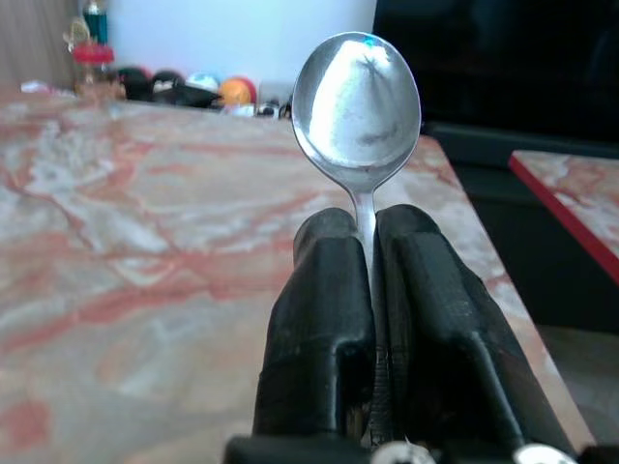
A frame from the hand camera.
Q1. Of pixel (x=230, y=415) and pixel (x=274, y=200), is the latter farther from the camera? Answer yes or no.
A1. Yes

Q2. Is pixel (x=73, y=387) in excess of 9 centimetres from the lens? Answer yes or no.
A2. Yes

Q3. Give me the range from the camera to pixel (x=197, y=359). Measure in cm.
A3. It's roughly 21.9 centimetres from the lens.

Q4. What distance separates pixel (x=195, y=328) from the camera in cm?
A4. Somewhere near 23.8 centimetres.

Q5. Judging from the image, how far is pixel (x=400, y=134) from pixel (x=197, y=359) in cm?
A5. It's about 16.9 centimetres.

